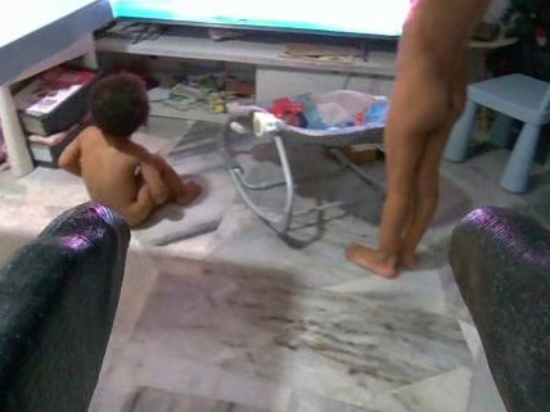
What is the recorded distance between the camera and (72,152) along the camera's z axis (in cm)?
137.5

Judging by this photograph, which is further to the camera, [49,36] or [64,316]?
[49,36]

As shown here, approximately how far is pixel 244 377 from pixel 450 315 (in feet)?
1.714

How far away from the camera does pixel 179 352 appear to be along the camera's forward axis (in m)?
1.130

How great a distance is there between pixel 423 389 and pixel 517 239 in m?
1.110

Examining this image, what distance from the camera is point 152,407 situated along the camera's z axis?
101.9 cm

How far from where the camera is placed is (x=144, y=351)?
1127mm

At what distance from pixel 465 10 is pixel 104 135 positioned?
2.908 ft

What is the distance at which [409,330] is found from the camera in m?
1.227

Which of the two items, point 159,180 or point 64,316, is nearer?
point 64,316

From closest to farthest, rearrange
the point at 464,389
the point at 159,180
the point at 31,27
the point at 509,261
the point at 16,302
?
the point at 16,302, the point at 509,261, the point at 31,27, the point at 464,389, the point at 159,180

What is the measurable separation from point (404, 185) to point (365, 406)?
0.493 meters

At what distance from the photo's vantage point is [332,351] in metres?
1.163

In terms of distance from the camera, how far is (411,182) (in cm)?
123.1

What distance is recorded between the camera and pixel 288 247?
145.1 cm

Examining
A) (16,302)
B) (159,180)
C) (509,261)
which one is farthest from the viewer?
(159,180)

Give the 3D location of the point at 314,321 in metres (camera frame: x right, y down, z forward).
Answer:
(0.090, 0.269, 1.231)

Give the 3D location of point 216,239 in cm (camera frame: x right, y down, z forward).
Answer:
(-16.5, 9.3, 146.1)

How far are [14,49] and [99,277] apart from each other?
2.106 ft

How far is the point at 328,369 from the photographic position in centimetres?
112.3

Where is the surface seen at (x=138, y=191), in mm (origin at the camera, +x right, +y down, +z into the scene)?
(-378, -39, 1424)

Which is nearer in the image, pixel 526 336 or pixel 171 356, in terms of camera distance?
pixel 526 336

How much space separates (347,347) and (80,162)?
83.8cm
